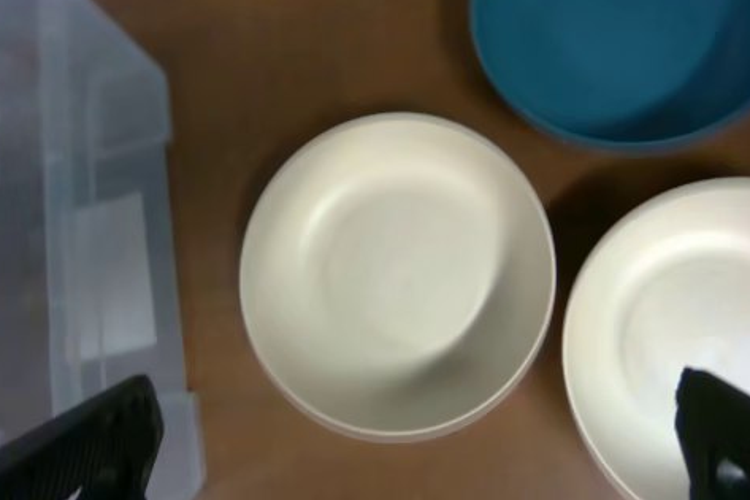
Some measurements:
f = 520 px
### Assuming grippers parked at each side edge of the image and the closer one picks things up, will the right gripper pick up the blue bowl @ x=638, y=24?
yes

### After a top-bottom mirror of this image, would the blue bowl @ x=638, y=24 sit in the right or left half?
right

